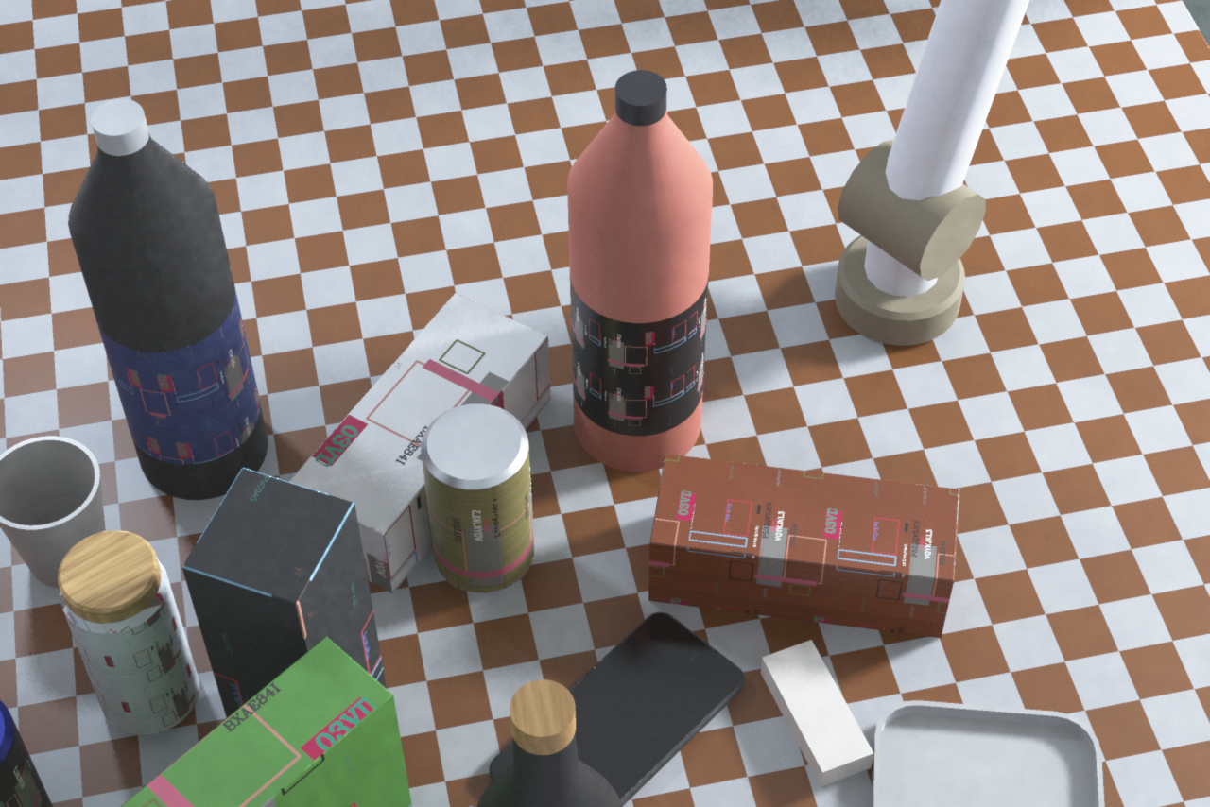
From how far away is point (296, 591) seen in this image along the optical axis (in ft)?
3.585

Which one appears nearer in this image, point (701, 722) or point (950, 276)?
point (701, 722)

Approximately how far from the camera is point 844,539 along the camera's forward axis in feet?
4.230

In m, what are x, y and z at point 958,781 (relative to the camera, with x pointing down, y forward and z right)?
(0.229, 1.255, 0.214)

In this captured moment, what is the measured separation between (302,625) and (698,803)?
28.9 cm

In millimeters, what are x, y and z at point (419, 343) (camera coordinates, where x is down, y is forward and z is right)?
(-40, 1388, -124)

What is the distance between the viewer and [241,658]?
1.160 metres

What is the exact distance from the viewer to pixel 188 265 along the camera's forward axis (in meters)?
1.226

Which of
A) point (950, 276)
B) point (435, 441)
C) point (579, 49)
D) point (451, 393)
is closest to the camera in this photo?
point (435, 441)

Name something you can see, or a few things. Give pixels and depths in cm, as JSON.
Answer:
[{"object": "block", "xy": [816, 712], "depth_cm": 126.7}, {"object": "box", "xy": [279, 584], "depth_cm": 109.5}]

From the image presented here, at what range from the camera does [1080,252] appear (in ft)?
5.013

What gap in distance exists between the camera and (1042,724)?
1279mm

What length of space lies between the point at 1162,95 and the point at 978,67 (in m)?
0.370

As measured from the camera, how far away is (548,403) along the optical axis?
4.734ft

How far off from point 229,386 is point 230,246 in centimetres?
24.0

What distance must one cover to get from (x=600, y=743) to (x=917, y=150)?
441 millimetres

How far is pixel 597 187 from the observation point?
4.007ft

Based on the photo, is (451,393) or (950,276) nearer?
(451,393)
